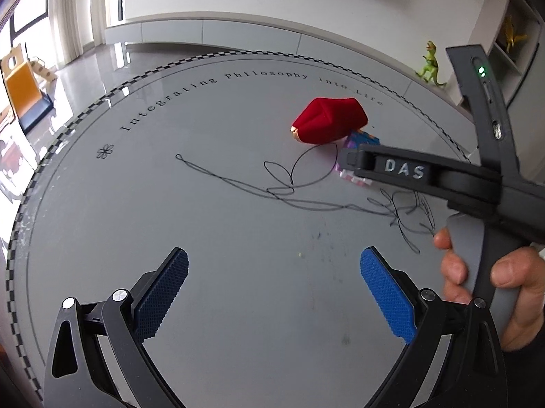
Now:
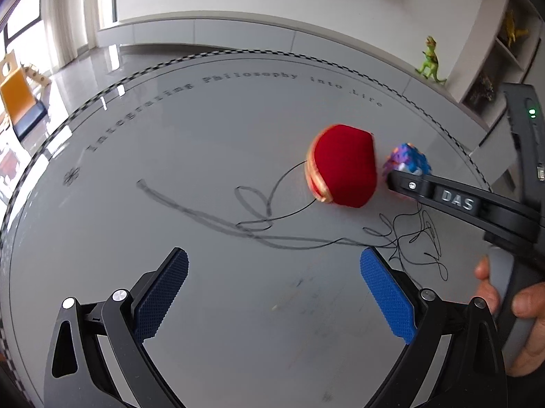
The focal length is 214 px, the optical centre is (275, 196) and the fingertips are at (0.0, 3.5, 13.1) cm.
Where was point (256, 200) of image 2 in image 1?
[281, 171]
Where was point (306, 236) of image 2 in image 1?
[322, 201]
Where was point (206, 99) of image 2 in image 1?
[222, 95]
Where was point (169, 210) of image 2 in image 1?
[206, 178]
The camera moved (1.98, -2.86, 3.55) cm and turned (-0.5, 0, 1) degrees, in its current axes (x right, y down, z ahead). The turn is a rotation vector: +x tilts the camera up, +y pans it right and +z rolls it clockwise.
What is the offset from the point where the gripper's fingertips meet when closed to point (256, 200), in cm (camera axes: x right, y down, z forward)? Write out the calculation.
In image 1: (281, 171)
Lens distortion: small
Corrected for the turn = (281, 171) rotated by (0.5, 0, -1) degrees = (281, 169)
Parallax in y = 169 − 200 = -31 px
Pixels from centre = 169 − 196 = -27 px
Depth = (focal length × move down − pixels from centre × move ahead) / parallax = (214 × (-2.86) − (-27) × 3.55) / (-31) = (-612.04 − (-95.85)) / (-31) = -516.19 / (-31) = 16.7 cm
Right of the camera = (x − centre x) × depth / focal length = (256 − 275) × 16.7 / 214 = -1.5 cm
Down from the camera = (y − centre y) × depth / focal length = (200 − 196) × 16.7 / 214 = 0.3 cm
From the fingertips = (right, down, depth) − fingertips = (-1.5, 0.3, 16.7) − (0.0, 3.5, 13.1) = (-1.5, -3.2, 3.6) cm
Would closing now pinch that exact spot? no
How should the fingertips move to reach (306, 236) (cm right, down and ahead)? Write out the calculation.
In image 1: (322, 201)
Lens distortion: small
Corrected for the turn = (322, 201) rotated by (0.5, 0, -1) degrees = (322, 198)
Parallax in y = 198 − 236 = -38 px
Pixels from centre = 198 − 196 = 2 px
Depth = (focal length × move down − pixels from centre × move ahead) / parallax = (214 × (-2.86) − 2 × 3.55) / (-38) = (-612.04 − 7.1) / (-38) = -619.14 / (-38) = 16.3 cm
Right of the camera = (x − centre x) × depth / focal length = (306 − 275) × 16.3 / 214 = 2.4 cm
Down from the camera = (y − centre y) × depth / focal length = (236 − 196) × 16.3 / 214 = 3.0 cm
From the fingertips = (right, down, depth) − fingertips = (2.4, 3.0, 16.3) − (0.0, 3.5, 13.1) = (2.4, -0.5, 3.2) cm
Would closing now pinch that exact spot? no
